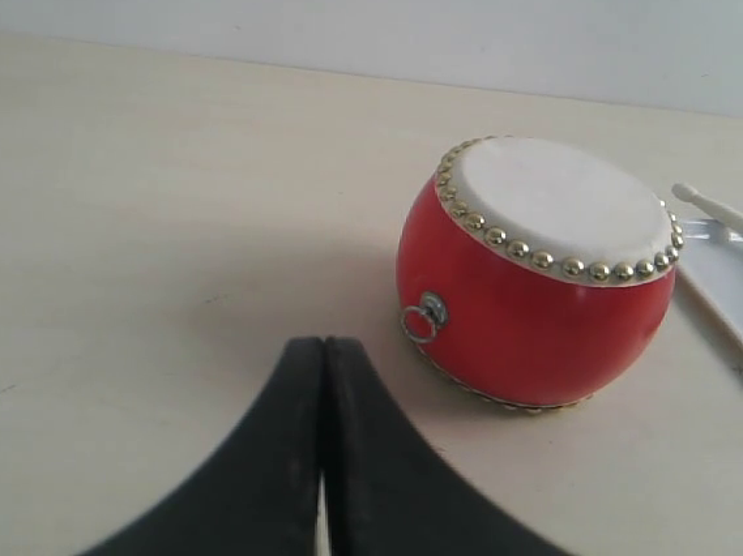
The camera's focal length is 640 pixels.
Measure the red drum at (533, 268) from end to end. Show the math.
Real size ≈ 14.3 cm
Edges: (473, 390), (591, 154)
Size in the image = √((591 − 473)² + (390 − 154)²) = 264 px
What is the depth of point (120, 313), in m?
0.360
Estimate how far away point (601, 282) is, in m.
0.280
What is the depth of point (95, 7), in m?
0.637
